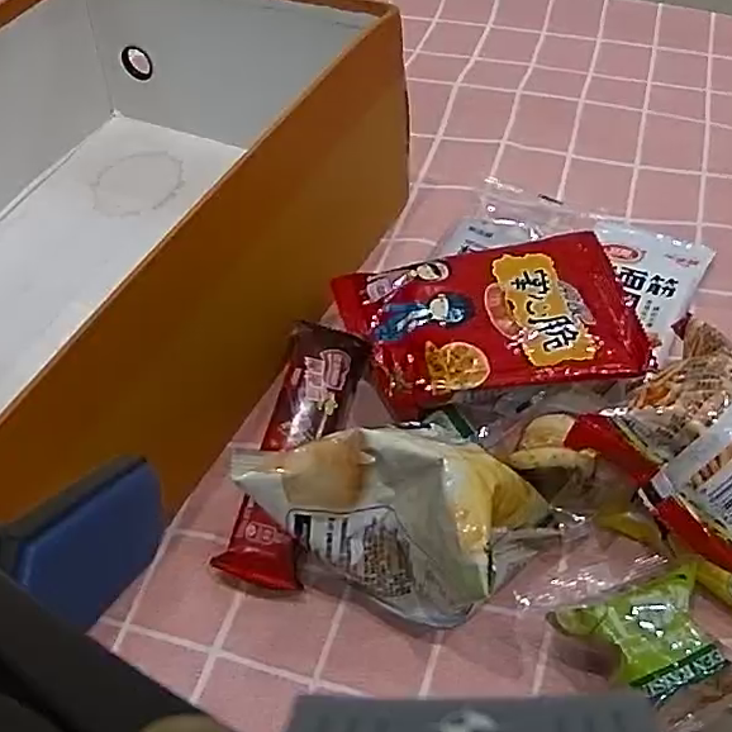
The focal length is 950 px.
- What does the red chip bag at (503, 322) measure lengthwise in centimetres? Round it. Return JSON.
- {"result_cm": 11}
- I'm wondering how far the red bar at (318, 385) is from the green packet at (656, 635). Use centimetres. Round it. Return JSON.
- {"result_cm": 18}
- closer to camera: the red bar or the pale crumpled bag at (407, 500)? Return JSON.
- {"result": "pale crumpled bag"}
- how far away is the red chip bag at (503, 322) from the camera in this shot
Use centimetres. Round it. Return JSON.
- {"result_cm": 38}
